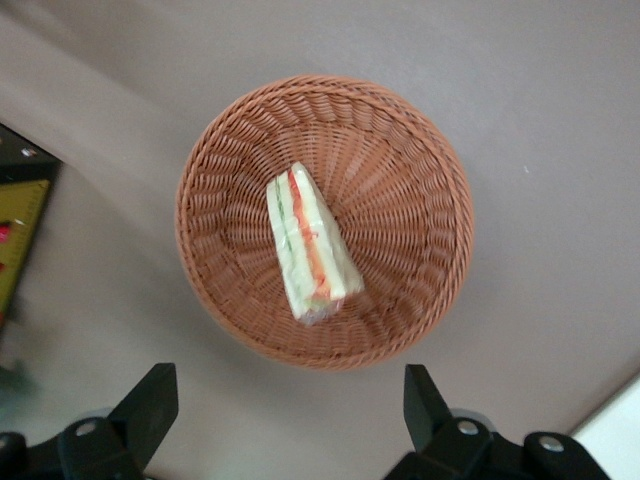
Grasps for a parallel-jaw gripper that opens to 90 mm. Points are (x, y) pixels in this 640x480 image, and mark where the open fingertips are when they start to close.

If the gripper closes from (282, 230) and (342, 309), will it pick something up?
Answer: No

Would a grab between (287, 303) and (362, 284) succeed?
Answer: Yes

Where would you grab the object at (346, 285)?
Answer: [[270, 266], [341, 230]]

